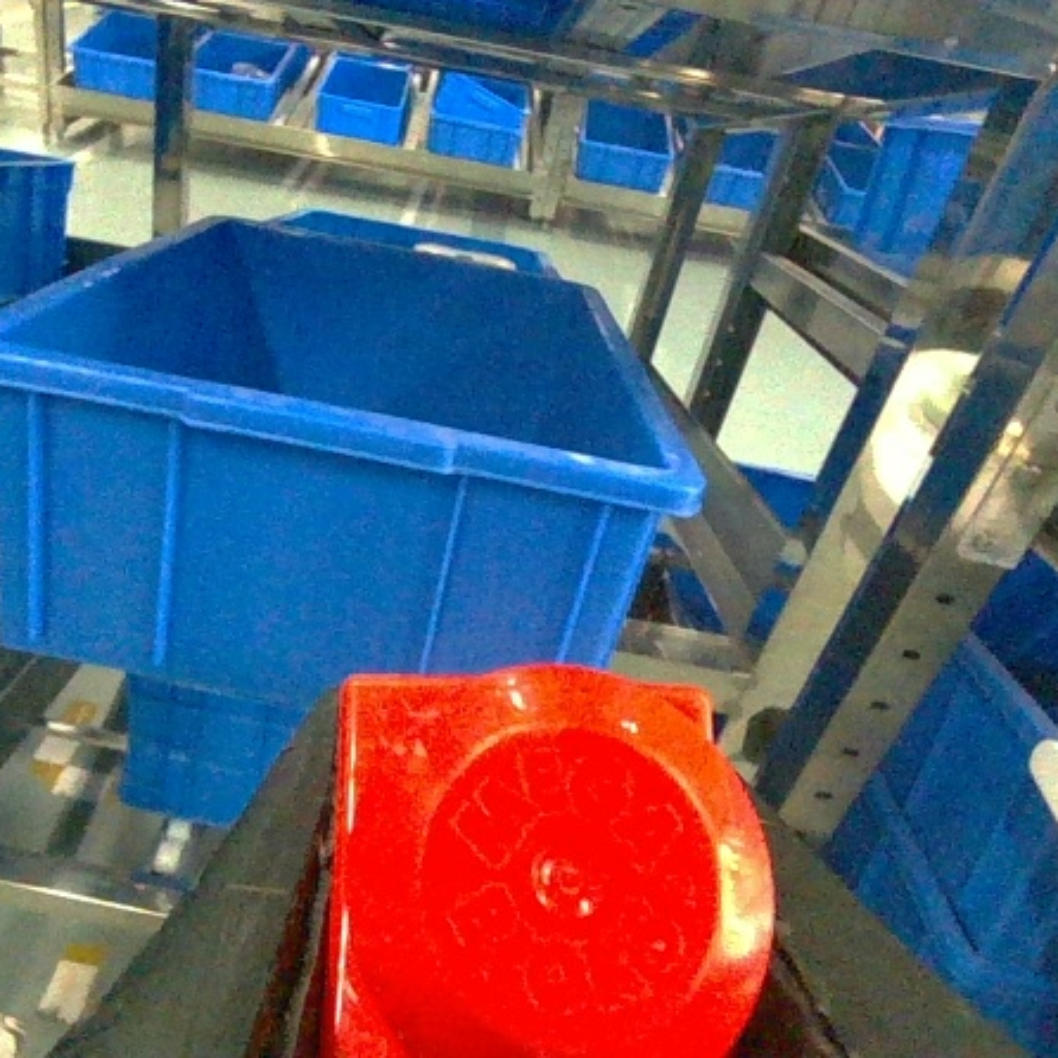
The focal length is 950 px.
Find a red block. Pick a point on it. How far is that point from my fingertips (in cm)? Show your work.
Where the fingertips would meet: at (490, 721), depth ≈ 10.1 cm
Red block: at (556, 886), depth ≈ 6.4 cm
Forward = object depth - fingertip depth = 6.4 - 10.1 = -3.7 cm
Right of the fingertips ≈ 0.1 cm
Down from the fingertips ≈ 0.3 cm
Straight-line distance = √(forward² + right² + down²) = √((-3.7)² + 0.1² + 0.3²) = 3.7 cm
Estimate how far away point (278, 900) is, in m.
0.06
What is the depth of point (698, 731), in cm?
7.1
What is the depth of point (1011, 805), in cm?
65.4
